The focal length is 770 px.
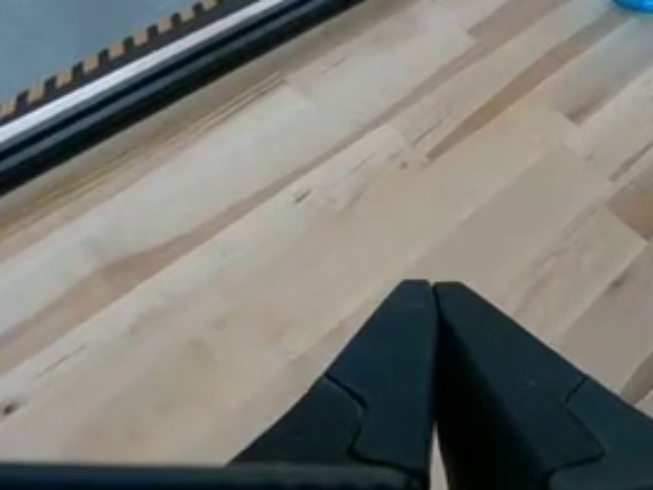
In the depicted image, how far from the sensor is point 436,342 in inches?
3.36

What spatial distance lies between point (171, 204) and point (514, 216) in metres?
0.216

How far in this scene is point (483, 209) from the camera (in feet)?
1.612

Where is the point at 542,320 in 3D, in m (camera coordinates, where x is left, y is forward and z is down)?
(-0.129, 0.454, 0.045)

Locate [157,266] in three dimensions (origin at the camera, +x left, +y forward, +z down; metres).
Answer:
(0.095, 0.441, 0.011)

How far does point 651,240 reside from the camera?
1.627 ft

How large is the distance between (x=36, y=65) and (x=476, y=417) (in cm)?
171.6

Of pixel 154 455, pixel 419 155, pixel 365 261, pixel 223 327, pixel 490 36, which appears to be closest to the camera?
pixel 154 455

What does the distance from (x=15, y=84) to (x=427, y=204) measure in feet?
4.410

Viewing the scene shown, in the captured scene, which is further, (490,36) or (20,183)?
(490,36)

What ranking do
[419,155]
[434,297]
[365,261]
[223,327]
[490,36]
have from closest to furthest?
[434,297] < [223,327] < [365,261] < [419,155] < [490,36]

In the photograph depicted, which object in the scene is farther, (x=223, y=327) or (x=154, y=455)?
(x=223, y=327)

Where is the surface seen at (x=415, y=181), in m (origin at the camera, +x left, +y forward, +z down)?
(-0.058, 0.497, -0.042)

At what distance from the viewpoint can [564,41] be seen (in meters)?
0.589

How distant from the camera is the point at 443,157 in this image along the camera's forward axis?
0.510 m

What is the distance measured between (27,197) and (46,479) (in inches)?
17.64

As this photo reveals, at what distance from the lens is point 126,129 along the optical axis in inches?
19.19

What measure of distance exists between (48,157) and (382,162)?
205mm

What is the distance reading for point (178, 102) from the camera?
504 mm

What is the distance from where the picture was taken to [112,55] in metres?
1.664

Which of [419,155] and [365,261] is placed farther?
[419,155]

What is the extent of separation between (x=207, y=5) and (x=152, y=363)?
152.2 centimetres

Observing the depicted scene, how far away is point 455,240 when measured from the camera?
1.562 ft
